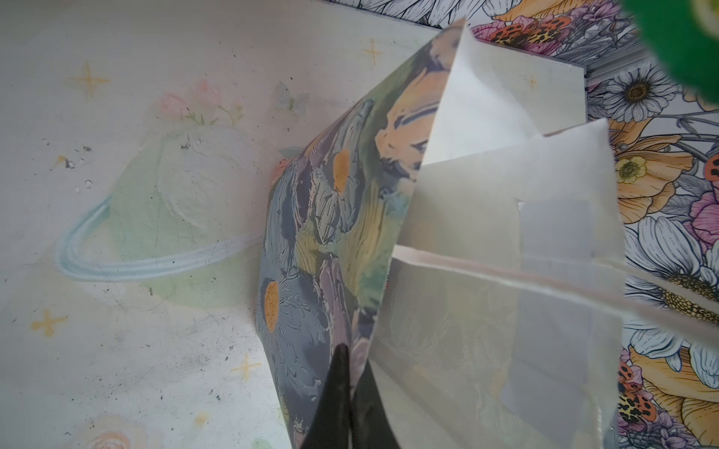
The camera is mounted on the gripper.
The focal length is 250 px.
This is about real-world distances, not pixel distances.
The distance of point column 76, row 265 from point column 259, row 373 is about 8.3 inches.
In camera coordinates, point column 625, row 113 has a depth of 24.5 inches.
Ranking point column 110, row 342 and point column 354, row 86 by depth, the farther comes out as point column 354, row 86.
